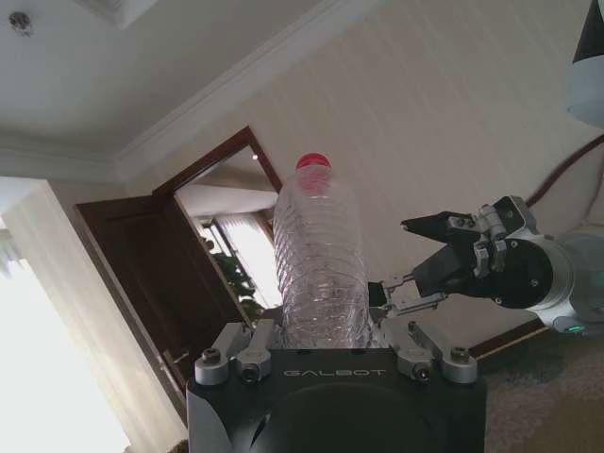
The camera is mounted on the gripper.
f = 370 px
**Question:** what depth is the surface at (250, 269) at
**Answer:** roughly 292.3 cm

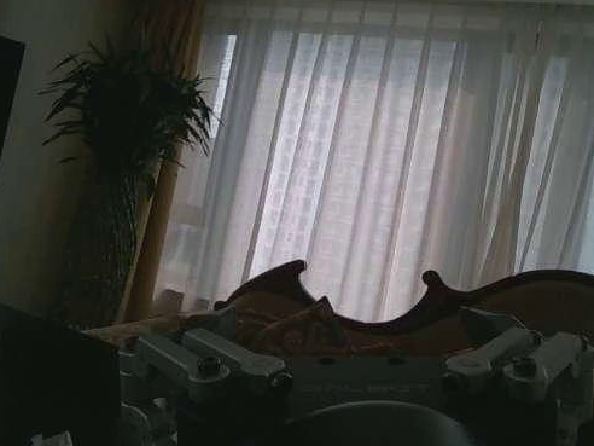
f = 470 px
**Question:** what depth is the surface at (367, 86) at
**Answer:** roughly 257.2 cm

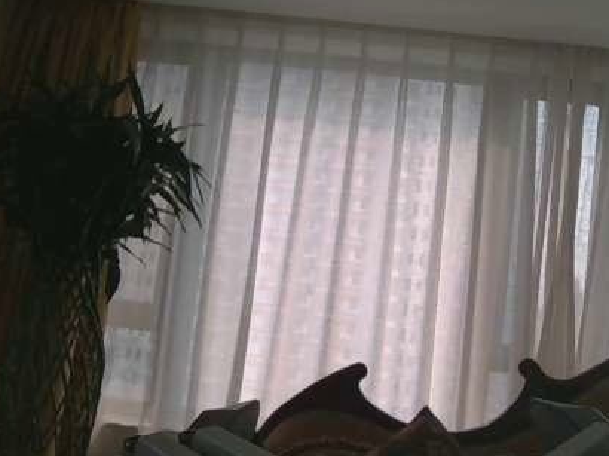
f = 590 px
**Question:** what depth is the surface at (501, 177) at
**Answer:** roughly 251.5 cm

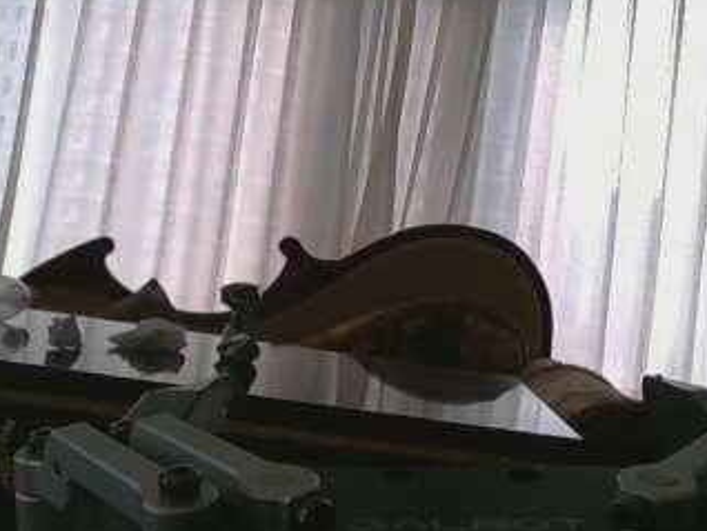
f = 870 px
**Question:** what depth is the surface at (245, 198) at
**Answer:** roughly 321.8 cm

